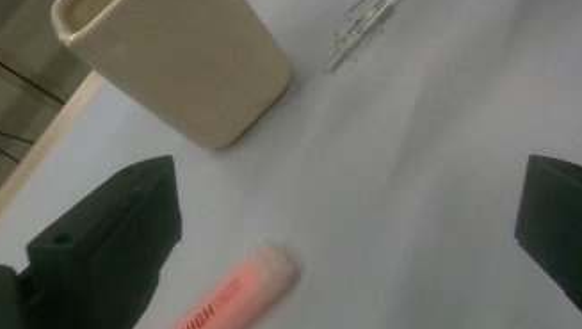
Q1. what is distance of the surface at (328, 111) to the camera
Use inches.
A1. 8.9

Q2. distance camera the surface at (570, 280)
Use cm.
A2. 7.6

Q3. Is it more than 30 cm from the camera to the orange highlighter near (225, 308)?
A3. nope

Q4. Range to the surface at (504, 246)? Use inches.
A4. 5.8

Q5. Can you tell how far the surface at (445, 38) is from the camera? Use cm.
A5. 20.9

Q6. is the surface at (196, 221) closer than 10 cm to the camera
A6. nope

